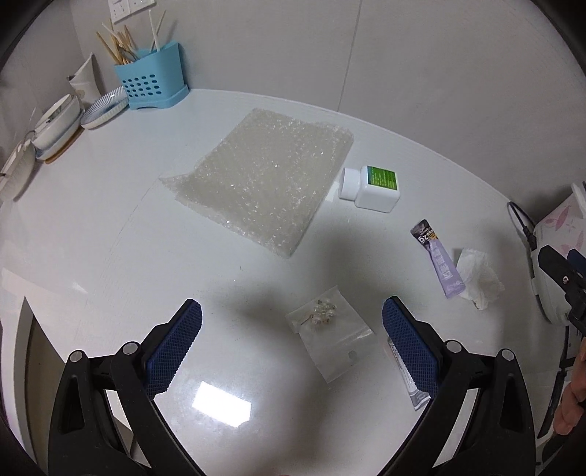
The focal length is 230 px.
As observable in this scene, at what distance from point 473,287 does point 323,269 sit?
20.0cm

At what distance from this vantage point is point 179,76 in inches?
12.82

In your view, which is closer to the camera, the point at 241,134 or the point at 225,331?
the point at 225,331

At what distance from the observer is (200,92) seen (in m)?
0.38

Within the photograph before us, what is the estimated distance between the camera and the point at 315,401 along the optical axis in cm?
17.2

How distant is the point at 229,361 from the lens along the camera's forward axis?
18.5 centimetres

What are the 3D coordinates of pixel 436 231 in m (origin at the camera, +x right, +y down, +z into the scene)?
(0.194, -0.012, 0.256)

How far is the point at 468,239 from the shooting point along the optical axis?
254 mm

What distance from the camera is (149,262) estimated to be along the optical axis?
8.68 inches

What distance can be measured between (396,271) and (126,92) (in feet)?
2.02

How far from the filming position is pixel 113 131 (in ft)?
1.08

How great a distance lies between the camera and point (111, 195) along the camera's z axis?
259 millimetres

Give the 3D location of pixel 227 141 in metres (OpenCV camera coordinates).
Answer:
(-0.095, -0.148, 0.304)

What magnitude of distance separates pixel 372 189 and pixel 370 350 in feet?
0.55

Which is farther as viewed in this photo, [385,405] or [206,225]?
[206,225]

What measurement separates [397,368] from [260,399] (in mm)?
139

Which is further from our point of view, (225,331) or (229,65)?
(229,65)

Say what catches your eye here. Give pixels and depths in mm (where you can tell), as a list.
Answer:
- tube [407, 377]
- purple sachet [440, 264]: 228 mm
- crumpled tissue [480, 278]: 210 mm
- white counter [92, 220]
- small clear zip bag [332, 331]
- white pill bottle [370, 187]: 228 mm
